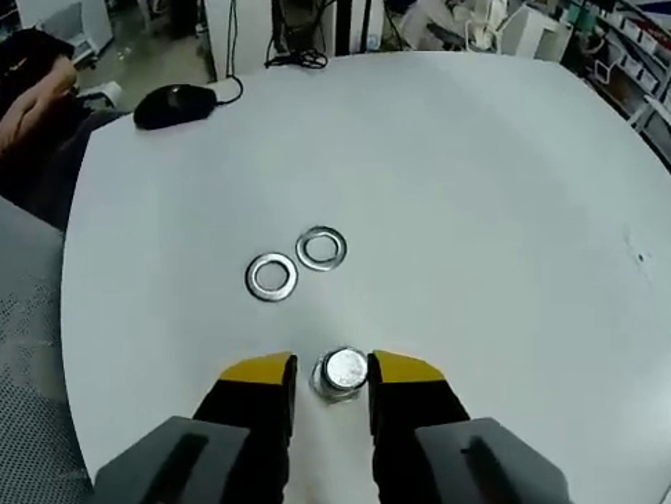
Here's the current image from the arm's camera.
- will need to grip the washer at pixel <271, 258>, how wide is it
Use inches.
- Somewhere near 1.4 inches.
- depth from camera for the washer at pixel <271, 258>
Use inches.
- Depth: 7.8 inches.
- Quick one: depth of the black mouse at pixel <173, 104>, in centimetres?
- 28.3 centimetres.
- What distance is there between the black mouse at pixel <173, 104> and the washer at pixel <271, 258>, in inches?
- About 8.9 inches, straight-line.
